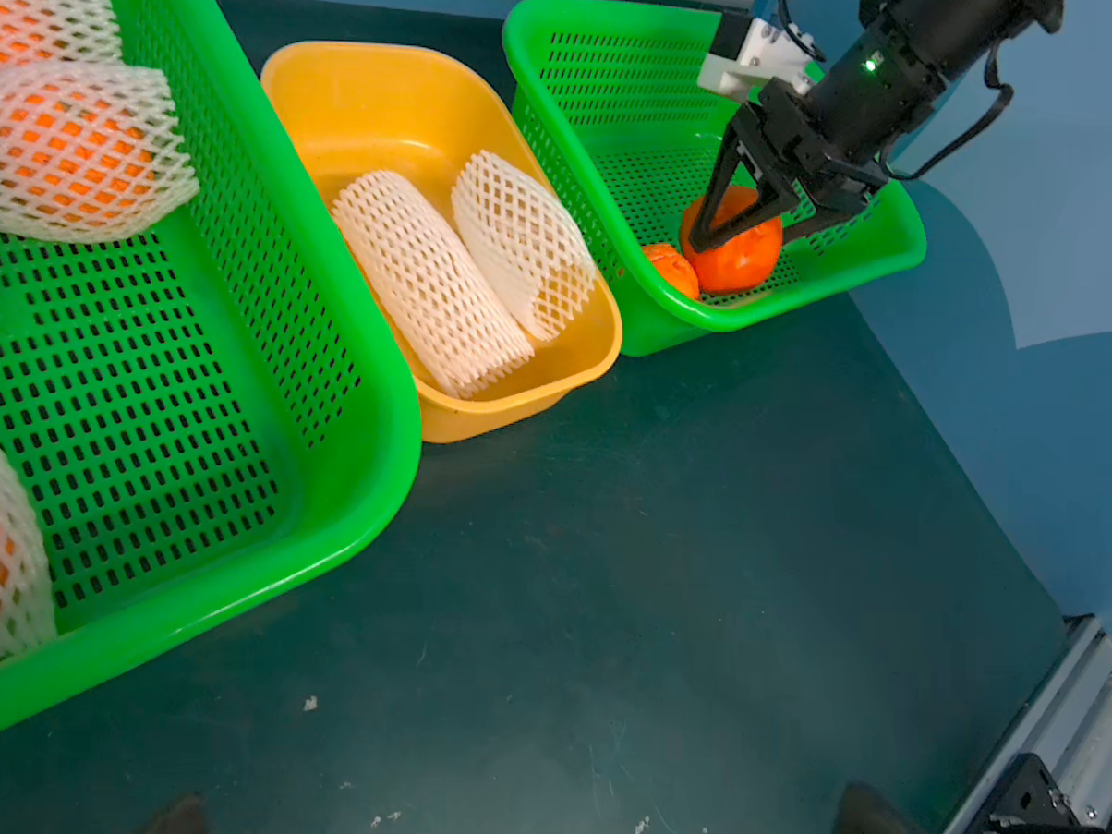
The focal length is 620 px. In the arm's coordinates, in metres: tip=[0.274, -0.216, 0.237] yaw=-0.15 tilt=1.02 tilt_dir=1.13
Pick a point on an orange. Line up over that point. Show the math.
Orange: at (734, 269)
Going straight down, the gripper lands at: (312, 782)
Offset right in the picture ≈ 0.234 m
Offset up in the picture ≈ 0.303 m
Picture right, in the arm's axes = (cos(yaw), sin(yaw)) = (cos(-0.15), sin(-0.15)) = (0.989, -0.149)
Picture up, in the arm's axes = (-sin(yaw), cos(yaw)) = (0.149, 0.989)
Move = offset right · picture right + offset up · picture up = 0.234 · (0.989, -0.149) + 0.303 · (0.149, 0.989) = (0.277, 0.265) m
New position = tip + move = (0.274, -0.216) + (0.277, 0.265) = (0.551, 0.049) m
Length of the move = √(0.277² + 0.265²) = 0.383 m
Lined up before the move (within 0.02 m)? 0.383 ≥ 0.02, so no
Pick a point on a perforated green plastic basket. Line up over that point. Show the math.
Perforated green plastic basket: at (180, 372)
Going straight down, the gripper lands at: (312, 782)
Offset right in the picture ≈ -0.093 m
Offset up in the picture ≈ 0.173 m
Picture right, in the arm's axes = (cos(yaw), sin(yaw)) = (cos(-0.15), sin(-0.15)) = (0.989, -0.149)
Picture up, in the arm's axes = (-sin(yaw), cos(yaw)) = (0.149, 0.989)
Move = offset right · picture right + offset up · picture up = -0.093 · (0.989, -0.149) + 0.173 · (0.149, 0.989) = (-0.066, 0.185) m
New position = tip + move = (0.274, -0.216) + (-0.066, 0.185) = (0.208, -0.031) m
Length of the move = √((-0.066)² + 0.185²) = 0.196 m
Lined up before the move (within 0.02 m)? 0.196 ≥ 0.02, so no
